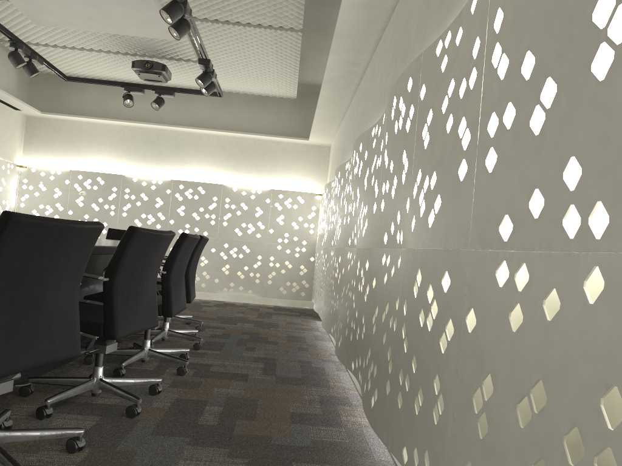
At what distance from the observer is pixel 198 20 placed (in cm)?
439

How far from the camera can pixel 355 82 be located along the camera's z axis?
4.08 meters

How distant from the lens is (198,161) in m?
6.60

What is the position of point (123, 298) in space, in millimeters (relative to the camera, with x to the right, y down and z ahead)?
(-746, 262, 2138)

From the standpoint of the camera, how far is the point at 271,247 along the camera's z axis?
21.3 ft

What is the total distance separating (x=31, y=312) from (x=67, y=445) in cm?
51

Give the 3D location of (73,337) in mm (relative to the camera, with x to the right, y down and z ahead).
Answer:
(-765, 336, 1738)

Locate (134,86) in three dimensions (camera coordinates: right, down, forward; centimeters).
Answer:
(-162, -135, 495)

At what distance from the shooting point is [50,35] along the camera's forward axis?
5.01 meters

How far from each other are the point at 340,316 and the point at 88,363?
4.79ft

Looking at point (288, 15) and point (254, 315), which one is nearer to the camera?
point (288, 15)

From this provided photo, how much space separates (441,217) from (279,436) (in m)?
1.19

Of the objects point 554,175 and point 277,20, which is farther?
point 277,20

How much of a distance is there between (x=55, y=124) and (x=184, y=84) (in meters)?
1.71

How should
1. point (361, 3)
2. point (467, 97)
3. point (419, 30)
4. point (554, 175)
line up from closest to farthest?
point (554, 175)
point (467, 97)
point (419, 30)
point (361, 3)

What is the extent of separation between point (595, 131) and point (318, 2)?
12.8 feet

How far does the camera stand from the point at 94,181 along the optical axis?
6.38 meters

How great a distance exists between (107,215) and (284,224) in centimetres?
210

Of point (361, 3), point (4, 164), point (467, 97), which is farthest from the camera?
point (4, 164)

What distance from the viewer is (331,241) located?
4641 mm

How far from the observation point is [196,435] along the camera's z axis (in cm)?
200

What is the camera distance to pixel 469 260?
3.77 feet

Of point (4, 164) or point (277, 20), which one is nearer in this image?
point (277, 20)
